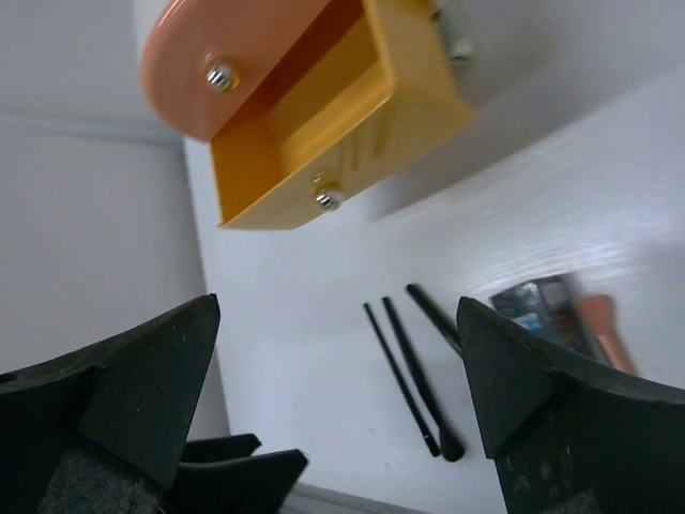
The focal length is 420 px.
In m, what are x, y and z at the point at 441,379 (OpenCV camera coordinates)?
(0.088, 0.124, 0.415)

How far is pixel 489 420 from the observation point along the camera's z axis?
0.379ft

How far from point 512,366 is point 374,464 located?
0.45 m

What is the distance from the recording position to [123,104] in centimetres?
78.7

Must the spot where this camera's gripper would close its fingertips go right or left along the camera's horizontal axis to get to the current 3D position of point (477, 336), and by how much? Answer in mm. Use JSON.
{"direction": "right", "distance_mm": 43}

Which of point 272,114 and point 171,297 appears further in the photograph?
point 171,297

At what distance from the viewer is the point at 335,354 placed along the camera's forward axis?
534 millimetres

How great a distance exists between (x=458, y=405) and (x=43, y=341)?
0.68 meters

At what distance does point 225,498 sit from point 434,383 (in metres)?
0.24

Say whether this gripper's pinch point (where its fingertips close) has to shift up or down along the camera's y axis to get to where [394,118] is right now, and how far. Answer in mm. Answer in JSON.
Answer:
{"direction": "up", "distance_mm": 99}

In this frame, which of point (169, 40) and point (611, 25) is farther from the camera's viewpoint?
point (611, 25)

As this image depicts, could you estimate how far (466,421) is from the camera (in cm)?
39.6

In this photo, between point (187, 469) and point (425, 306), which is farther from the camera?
point (425, 306)

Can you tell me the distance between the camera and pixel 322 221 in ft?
1.77

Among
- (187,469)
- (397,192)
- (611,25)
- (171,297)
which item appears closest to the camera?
(187,469)

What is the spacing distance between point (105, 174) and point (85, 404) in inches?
35.05

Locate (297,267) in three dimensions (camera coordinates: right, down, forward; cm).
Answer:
(-7.7, 1.8, 58.6)

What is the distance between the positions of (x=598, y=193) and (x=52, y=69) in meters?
0.78

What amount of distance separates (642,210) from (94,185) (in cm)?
88.1

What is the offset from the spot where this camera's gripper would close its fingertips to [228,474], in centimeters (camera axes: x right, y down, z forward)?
(-6.7, 11.1, 9.6)

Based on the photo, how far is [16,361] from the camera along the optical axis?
66.5 cm

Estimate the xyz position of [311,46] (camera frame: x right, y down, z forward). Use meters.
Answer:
(-0.037, -0.190, 0.382)

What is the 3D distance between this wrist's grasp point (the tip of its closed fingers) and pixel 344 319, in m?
0.37

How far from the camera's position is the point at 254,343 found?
0.69 metres

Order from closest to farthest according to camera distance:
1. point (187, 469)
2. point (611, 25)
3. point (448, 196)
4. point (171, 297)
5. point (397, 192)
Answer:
point (187, 469) < point (611, 25) < point (448, 196) < point (397, 192) < point (171, 297)

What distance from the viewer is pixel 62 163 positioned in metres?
0.78

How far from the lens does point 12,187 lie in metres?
0.72
